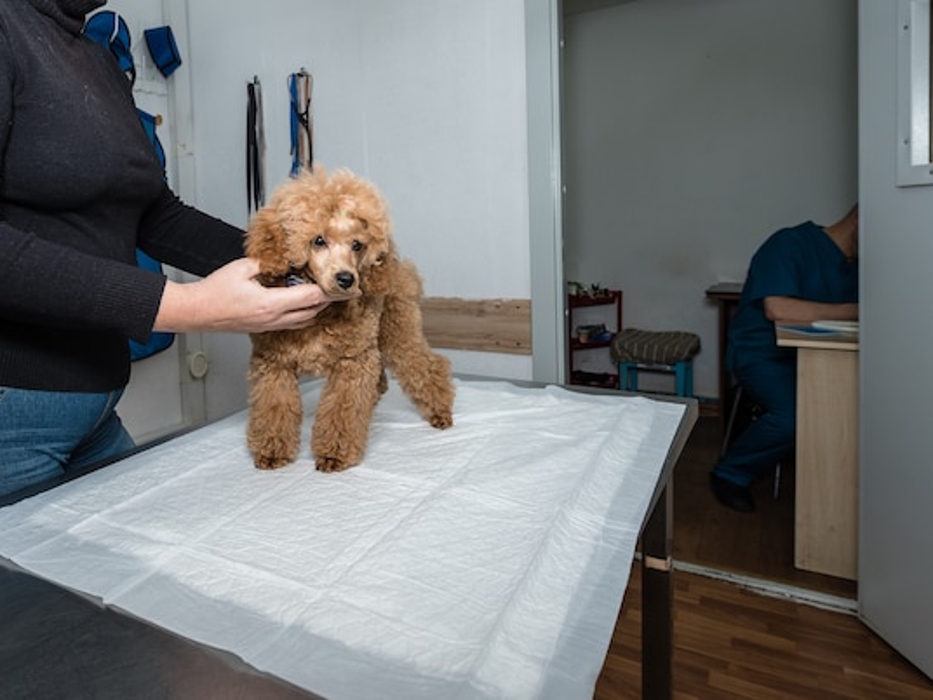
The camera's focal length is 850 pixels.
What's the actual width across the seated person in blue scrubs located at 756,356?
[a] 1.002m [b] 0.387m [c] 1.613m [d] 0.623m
b
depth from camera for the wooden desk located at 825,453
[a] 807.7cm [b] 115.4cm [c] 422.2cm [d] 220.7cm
d
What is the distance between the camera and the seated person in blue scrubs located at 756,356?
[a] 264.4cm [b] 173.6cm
a
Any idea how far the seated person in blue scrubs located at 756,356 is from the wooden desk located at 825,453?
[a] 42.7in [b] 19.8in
b
